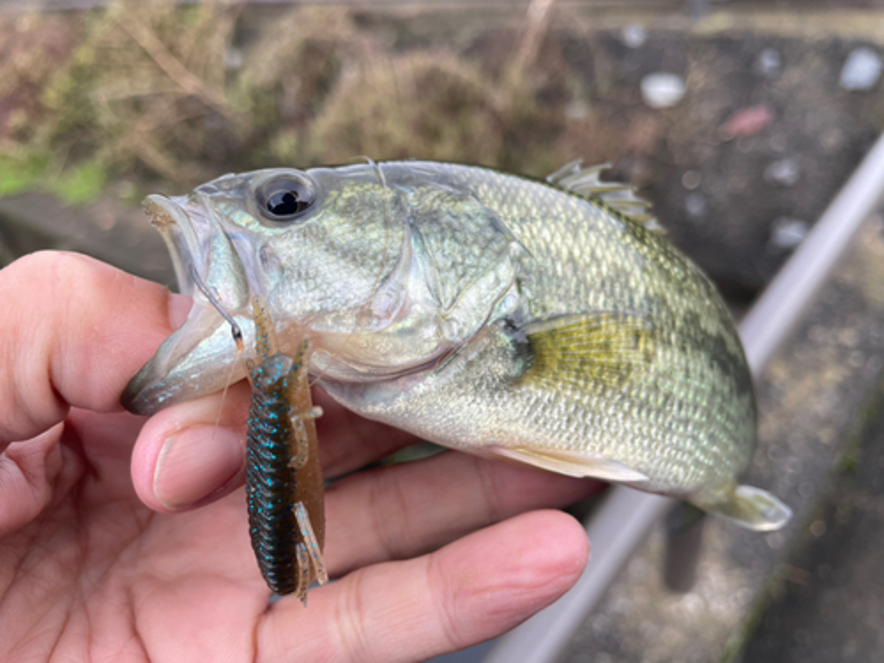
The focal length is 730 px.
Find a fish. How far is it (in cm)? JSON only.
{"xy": [478, 319], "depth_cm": 13.1}
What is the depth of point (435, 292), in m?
0.13
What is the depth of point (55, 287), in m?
0.12
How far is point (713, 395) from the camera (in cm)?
15.5
